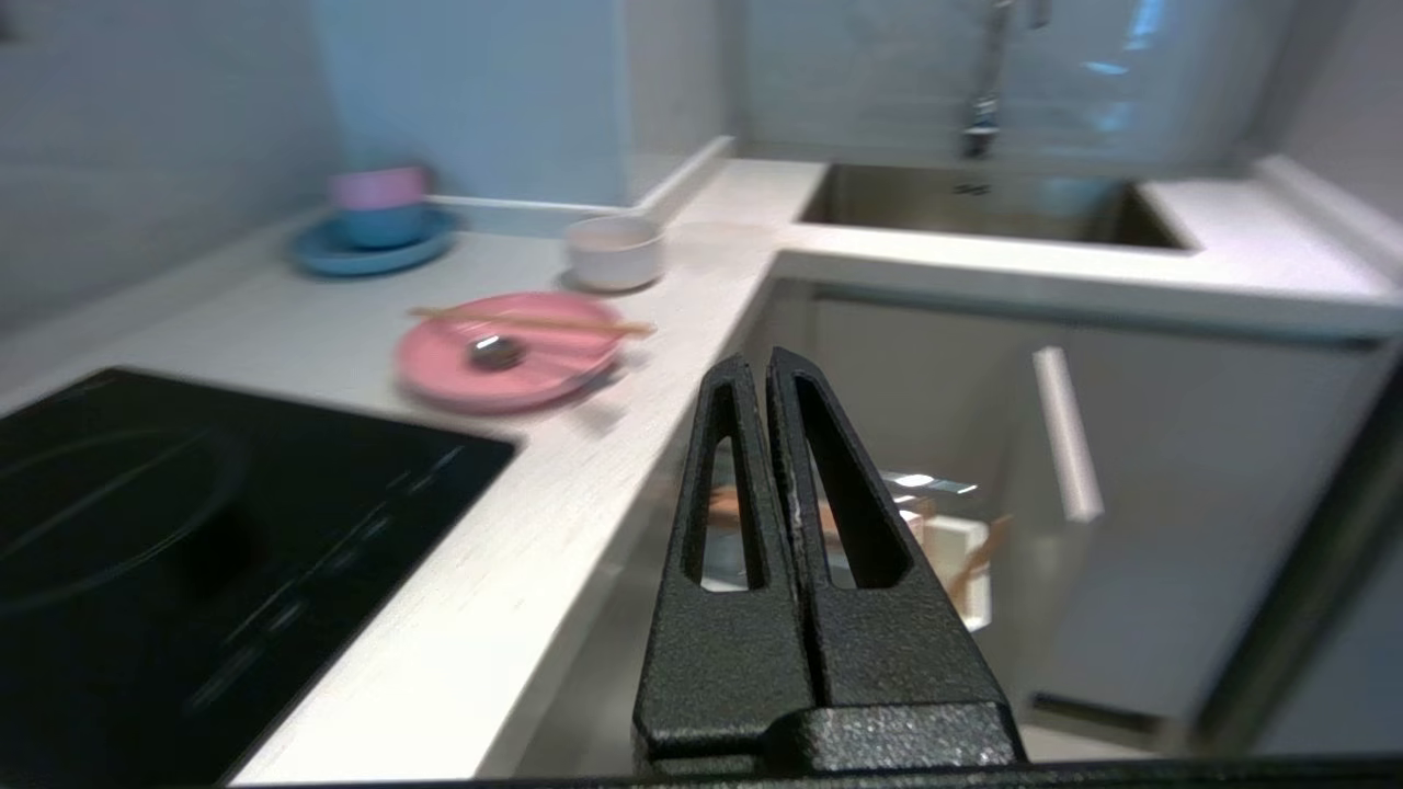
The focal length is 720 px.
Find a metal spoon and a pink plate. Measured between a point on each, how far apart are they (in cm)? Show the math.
Metal spoon: pixel (494, 352), depth ≈ 60.7 cm
Pink plate: pixel (567, 354), depth ≈ 62.5 cm
Gap in the image plane ≈ 5.8 cm
Depth gap = 62.5 − 60.7 = 1.8 cm
Total distance = √(gap in the image plane² + depth gap²) = √(5.8² + 1.8²) = 6.1 cm
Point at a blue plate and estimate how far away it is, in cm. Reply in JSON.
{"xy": [323, 250], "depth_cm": 83.9}
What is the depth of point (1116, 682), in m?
1.123
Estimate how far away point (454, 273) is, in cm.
81.5
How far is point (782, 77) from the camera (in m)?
1.361
